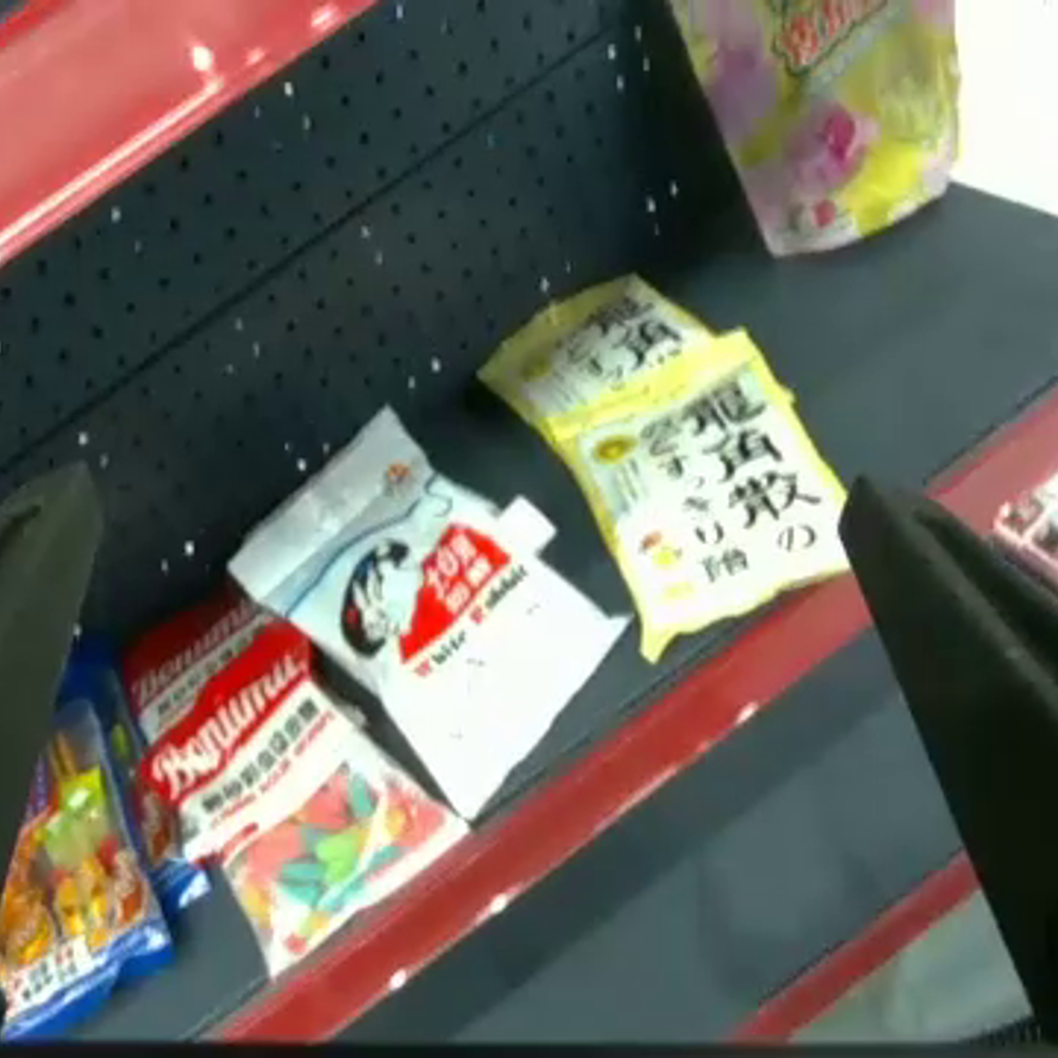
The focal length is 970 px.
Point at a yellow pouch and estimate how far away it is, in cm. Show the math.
Location: (683, 456)
Endpoints: (603, 536), (806, 437)
Size in pixels = sqrt((806 - 603)**2 + (536 - 437)**2) = 226 px
Actual size ~ 12.4 cm
Distance = focal length * actual size / size in pixels = 970 * 12.4 / 226 = 53.2 cm
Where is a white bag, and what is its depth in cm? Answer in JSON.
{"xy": [439, 601], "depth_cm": 55.7}
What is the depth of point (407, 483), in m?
0.613
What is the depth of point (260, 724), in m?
0.547
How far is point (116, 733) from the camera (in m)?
0.628
